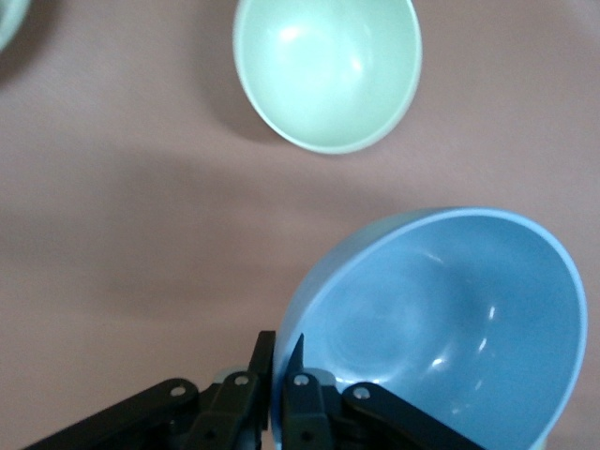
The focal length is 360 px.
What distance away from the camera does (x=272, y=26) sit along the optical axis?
267mm

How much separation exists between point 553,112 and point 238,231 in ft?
1.15

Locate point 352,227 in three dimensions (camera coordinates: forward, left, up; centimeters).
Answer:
(35.0, -4.8, 0.2)

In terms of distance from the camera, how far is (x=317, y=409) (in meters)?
0.10

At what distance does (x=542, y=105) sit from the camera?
14.80 inches

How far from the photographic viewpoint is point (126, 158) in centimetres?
28.0

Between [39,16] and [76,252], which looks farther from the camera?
[76,252]

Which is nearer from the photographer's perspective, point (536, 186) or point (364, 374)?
point (364, 374)

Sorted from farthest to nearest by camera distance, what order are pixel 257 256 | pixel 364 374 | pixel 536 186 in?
pixel 536 186
pixel 257 256
pixel 364 374

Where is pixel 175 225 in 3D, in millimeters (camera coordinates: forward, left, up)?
(302, 106, 3)

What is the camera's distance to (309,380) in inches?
4.68

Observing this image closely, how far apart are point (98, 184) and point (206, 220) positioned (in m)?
0.09

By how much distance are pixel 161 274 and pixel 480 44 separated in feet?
1.18

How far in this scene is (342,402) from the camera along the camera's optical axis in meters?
0.11

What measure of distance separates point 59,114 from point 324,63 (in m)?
0.20

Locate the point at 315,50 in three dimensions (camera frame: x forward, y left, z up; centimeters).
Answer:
(28.8, -1.0, 14.3)

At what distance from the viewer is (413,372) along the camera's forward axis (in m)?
0.18

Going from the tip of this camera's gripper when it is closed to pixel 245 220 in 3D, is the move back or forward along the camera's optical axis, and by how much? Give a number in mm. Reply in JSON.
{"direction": "forward", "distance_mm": 154}

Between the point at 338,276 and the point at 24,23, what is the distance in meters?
0.28

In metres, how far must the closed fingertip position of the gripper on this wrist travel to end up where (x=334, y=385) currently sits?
0.05

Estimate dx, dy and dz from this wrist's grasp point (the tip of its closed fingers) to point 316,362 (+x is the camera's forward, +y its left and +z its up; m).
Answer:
(0.008, -0.017, -0.001)

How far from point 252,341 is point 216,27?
273mm

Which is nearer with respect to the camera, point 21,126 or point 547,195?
point 21,126

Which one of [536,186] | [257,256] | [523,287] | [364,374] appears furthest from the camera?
[536,186]

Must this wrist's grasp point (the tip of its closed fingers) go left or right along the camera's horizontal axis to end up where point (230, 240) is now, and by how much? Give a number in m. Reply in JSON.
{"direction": "left", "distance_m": 0.053}

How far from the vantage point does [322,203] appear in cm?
33.5

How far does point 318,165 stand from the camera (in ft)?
1.07
